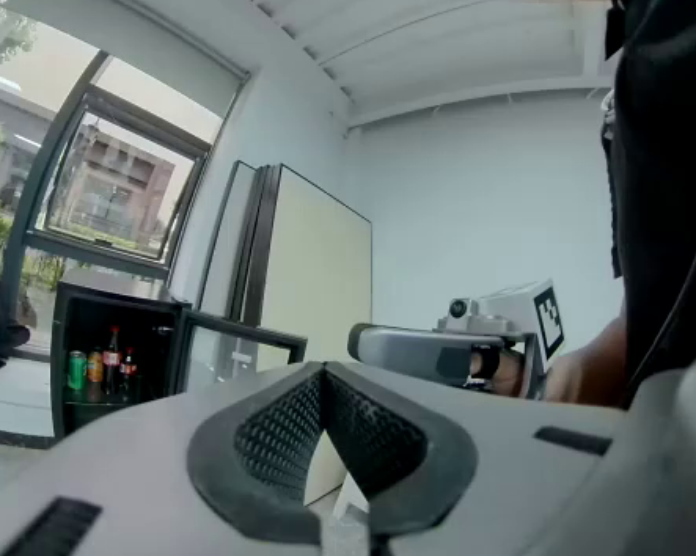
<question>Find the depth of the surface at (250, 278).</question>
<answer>Roughly 1042 mm from the viewpoint.</answer>
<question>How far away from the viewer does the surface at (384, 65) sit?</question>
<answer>The depth is 1426 mm.</answer>
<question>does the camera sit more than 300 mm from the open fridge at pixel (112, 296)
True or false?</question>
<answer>true</answer>
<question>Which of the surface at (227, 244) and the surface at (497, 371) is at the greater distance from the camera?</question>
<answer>The surface at (227, 244) is the more distant one.</answer>
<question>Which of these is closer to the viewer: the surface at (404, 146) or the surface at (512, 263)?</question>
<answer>The surface at (512, 263) is nearer.</answer>
